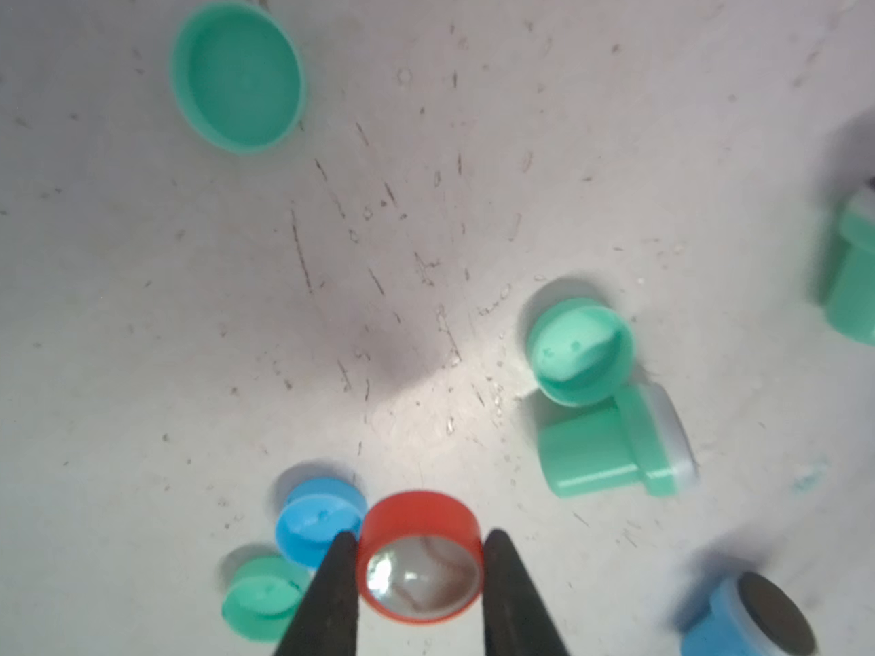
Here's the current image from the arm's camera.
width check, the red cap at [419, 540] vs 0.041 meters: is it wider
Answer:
no
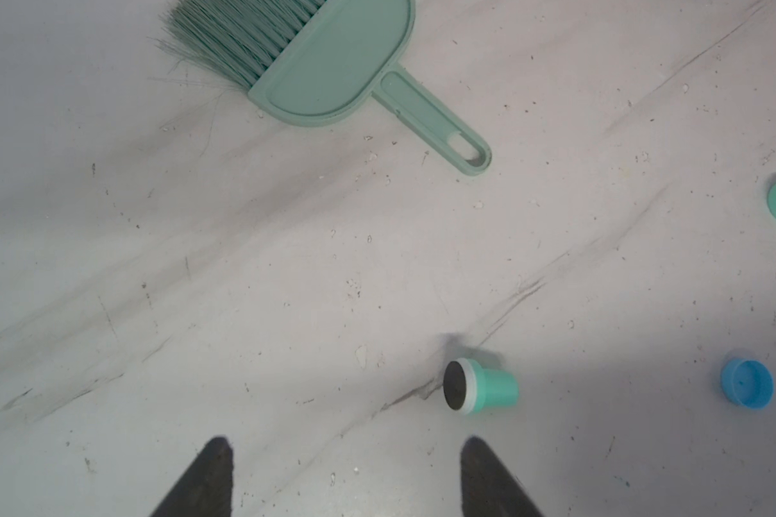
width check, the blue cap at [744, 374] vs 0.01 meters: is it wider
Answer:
yes
